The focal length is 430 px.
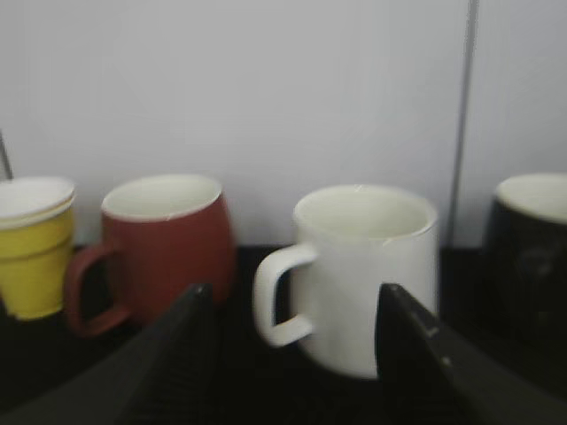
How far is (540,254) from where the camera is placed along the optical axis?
0.243 m

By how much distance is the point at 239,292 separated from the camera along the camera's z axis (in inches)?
12.63

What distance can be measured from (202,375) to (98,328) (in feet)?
0.630

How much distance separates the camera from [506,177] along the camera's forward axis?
38.3 cm

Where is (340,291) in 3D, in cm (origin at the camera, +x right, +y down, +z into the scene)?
(2.9, 4.8, 22.5)

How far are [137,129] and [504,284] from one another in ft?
1.001

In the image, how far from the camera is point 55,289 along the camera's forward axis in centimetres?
30.6

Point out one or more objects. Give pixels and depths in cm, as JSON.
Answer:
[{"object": "yellow cup", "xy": [34, 244], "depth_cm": 28.7}, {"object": "white cup", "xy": [372, 274], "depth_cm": 21.8}, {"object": "red mug", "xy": [163, 244], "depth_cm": 26.4}]

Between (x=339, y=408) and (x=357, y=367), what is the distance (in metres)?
0.024

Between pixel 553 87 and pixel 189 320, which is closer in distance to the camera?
pixel 189 320

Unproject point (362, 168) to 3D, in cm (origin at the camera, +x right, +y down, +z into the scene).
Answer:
(7.0, -2.6, 38.5)

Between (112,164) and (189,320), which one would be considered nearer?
(189,320)

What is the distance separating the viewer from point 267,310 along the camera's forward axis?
0.234 m

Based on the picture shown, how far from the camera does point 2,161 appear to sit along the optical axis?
0.396m

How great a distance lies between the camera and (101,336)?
28.0 centimetres

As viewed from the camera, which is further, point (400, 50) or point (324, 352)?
point (400, 50)

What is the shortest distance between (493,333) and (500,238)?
0.192 ft

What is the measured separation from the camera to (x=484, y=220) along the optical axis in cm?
39.8
